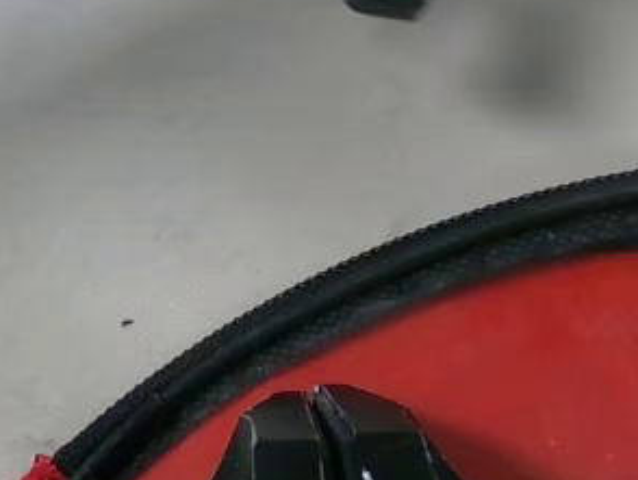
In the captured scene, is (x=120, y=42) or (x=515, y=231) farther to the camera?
(x=120, y=42)

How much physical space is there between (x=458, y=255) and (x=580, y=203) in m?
0.019

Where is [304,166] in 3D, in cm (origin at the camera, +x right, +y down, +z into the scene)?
(-0.3, -1.3, 15.9)

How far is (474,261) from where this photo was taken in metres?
0.122

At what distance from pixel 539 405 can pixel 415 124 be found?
0.229 ft

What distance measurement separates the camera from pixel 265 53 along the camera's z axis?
179mm

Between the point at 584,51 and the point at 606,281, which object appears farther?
the point at 584,51

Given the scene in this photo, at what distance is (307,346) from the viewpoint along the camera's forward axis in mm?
114

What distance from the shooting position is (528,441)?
106mm

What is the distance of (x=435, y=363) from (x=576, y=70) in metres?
0.082

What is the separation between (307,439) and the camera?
86 millimetres

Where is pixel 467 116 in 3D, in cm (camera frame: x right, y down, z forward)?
(2.7, -2.2, 16.5)

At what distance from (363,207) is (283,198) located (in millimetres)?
14

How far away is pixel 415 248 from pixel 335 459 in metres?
0.042

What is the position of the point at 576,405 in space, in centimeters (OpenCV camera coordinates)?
(3.2, 2.1, 10.9)

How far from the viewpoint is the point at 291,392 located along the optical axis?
0.340ft

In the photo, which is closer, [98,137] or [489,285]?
[489,285]

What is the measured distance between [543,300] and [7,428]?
8.0 centimetres

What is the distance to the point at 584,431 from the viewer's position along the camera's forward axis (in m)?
0.107

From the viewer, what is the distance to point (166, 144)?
0.164m

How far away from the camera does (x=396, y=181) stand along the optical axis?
0.514 feet
